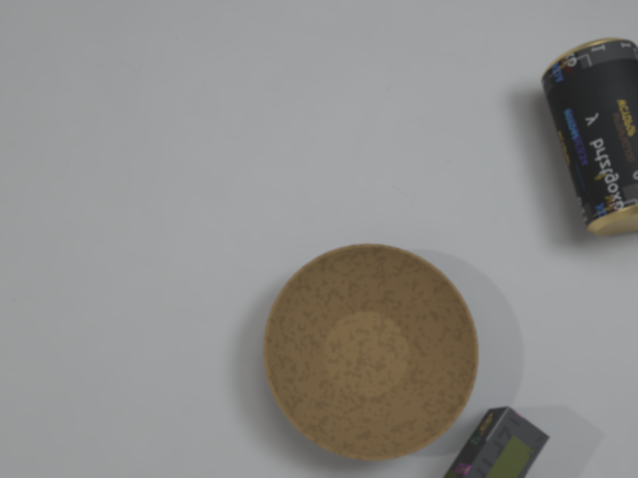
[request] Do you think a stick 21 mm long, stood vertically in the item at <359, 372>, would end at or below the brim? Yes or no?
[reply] yes
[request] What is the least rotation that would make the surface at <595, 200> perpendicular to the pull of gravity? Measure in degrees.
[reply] 70 degrees
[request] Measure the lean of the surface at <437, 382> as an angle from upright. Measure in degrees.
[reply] 49 degrees
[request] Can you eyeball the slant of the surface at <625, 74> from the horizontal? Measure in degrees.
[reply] 8 degrees
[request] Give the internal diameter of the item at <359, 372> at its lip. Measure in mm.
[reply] 130 mm
